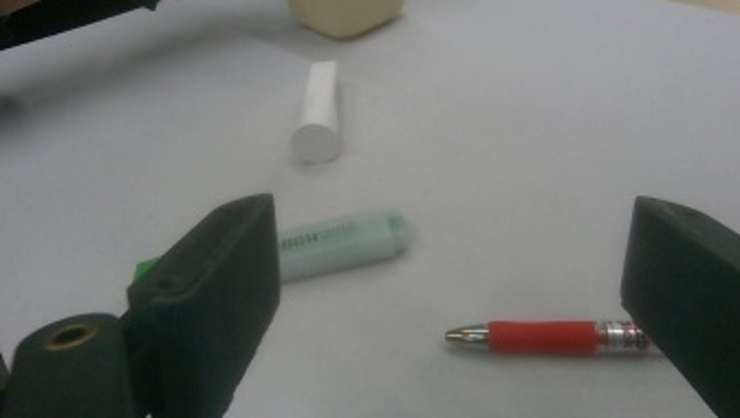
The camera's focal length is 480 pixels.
Which is farther away in this picture, the red pen at (556, 339) or the white cylinder at (316, 113)? The white cylinder.
Now determine: the surface at (578, 386) or the surface at (84, 298), which is farther from the camera? The surface at (84, 298).
I need to know which of the surface at (719, 339) and the highlighter at (338, 243) is farther from the camera. The highlighter at (338, 243).
how far past the surface at (175, 328) is the surface at (1, 337), depth-wise 154 mm.
What's the camera depth reading for the surface at (611, 410)? 159 mm.
